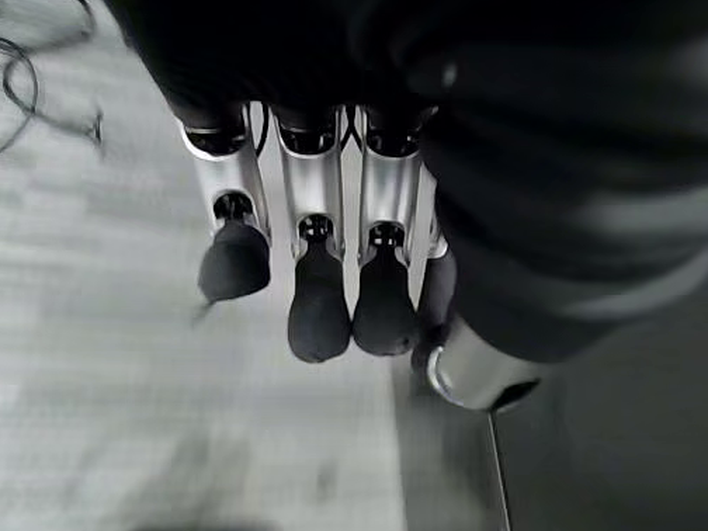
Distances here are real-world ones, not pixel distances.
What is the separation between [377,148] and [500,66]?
0.215ft

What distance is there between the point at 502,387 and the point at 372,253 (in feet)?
0.194

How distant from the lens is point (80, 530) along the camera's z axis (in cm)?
47.0

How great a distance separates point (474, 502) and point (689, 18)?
653mm

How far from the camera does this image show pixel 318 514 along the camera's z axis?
1.727 feet

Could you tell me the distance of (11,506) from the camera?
18.43 inches

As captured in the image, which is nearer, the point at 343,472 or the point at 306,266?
the point at 306,266

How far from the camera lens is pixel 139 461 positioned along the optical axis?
51.0 cm

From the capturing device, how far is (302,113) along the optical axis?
0.093m

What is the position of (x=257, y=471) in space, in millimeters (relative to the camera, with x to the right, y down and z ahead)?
(-120, 260, 531)

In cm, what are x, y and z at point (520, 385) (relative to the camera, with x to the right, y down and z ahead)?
(3.6, 2.6, 9.2)

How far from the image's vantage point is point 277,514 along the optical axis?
20.35 inches

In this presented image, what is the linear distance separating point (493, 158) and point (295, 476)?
565 millimetres

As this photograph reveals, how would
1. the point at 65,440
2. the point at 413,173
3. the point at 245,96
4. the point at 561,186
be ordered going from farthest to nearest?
the point at 65,440 > the point at 413,173 > the point at 245,96 > the point at 561,186

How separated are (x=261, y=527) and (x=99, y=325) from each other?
32.8 centimetres

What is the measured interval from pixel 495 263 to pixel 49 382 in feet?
2.021

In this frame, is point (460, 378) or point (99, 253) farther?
point (99, 253)

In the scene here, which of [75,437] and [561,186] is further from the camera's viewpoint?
[75,437]

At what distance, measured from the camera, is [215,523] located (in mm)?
499

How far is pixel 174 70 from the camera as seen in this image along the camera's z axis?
0.070 metres

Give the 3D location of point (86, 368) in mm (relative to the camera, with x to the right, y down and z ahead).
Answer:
(-332, 129, 539)

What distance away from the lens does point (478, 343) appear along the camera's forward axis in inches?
3.43

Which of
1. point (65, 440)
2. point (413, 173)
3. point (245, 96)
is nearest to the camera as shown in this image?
point (245, 96)
